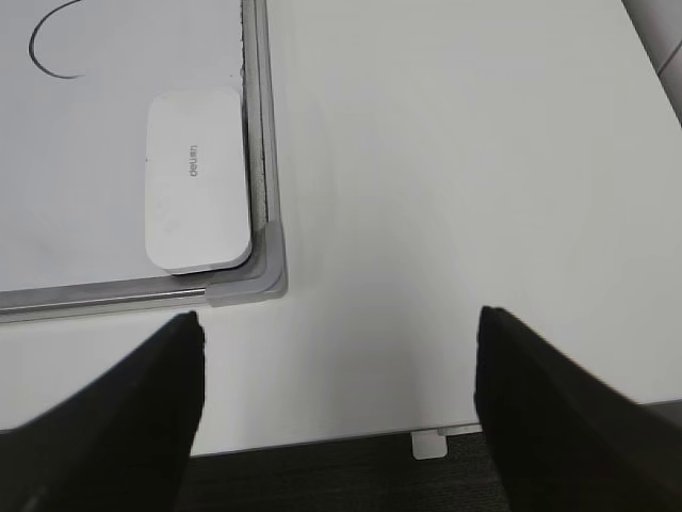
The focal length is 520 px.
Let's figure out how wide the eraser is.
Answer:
around 6.2 centimeters
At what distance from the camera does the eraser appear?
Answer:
around 32.3 centimeters
